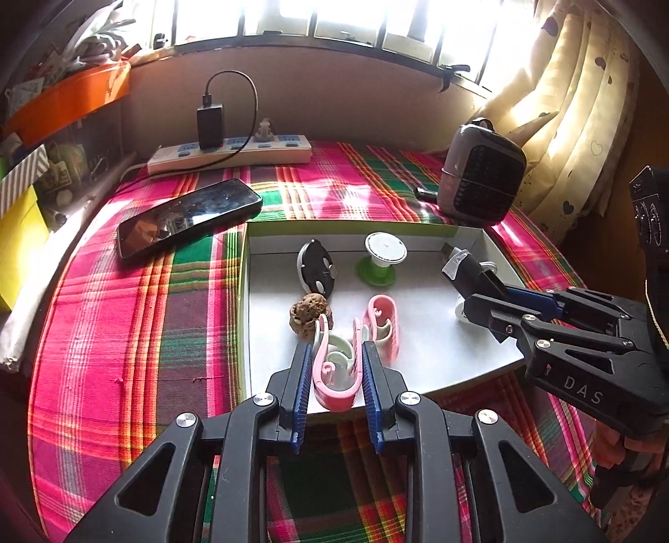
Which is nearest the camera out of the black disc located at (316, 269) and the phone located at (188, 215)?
the black disc
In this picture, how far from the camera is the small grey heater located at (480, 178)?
268 millimetres
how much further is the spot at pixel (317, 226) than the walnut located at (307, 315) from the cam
54 millimetres
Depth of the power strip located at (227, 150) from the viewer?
317 millimetres
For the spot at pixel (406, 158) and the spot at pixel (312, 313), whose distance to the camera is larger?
the spot at pixel (406, 158)
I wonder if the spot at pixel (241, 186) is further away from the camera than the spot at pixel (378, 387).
yes
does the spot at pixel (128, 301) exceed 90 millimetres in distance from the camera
yes
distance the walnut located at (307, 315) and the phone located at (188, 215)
176 millimetres
